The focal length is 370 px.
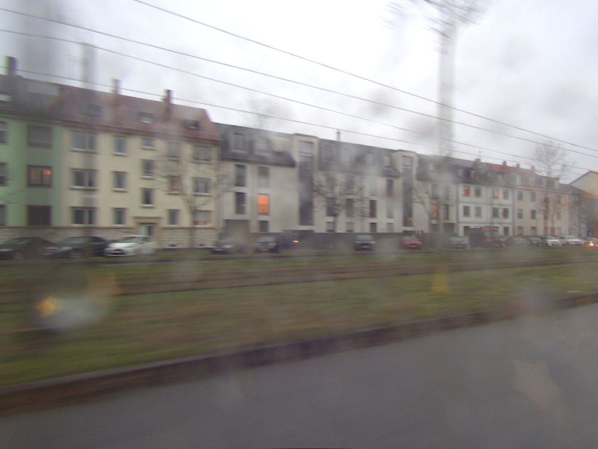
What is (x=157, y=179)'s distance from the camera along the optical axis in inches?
1376

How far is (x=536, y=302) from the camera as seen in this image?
6.94 meters

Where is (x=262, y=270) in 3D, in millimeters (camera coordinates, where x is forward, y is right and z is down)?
(11794, -1144, 1409)

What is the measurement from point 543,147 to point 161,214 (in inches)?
1341

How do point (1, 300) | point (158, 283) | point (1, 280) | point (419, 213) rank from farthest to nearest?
1. point (419, 213)
2. point (1, 280)
3. point (158, 283)
4. point (1, 300)

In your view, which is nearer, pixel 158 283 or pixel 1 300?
pixel 1 300

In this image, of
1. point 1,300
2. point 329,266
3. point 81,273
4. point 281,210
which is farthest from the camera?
point 281,210

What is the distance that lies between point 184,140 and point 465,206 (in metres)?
43.3

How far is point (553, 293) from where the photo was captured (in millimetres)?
7507

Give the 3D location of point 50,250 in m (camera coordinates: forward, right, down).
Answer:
(21.36, -14.07, 1.39)

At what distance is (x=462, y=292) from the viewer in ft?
23.8

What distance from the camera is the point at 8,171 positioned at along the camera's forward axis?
97.6 ft

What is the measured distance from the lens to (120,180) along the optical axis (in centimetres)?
3385

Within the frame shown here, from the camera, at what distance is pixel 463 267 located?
500 inches

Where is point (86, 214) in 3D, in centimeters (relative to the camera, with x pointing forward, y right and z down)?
(1448, -817, -37)

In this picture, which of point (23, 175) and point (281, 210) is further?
point (281, 210)

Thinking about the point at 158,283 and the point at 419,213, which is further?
the point at 419,213

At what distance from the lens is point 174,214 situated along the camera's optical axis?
35992 mm

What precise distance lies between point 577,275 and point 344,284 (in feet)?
22.4

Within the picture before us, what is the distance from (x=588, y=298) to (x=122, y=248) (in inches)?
911

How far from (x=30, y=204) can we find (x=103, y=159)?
6520mm

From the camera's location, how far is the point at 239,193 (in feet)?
129

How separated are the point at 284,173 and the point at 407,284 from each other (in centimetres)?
3379
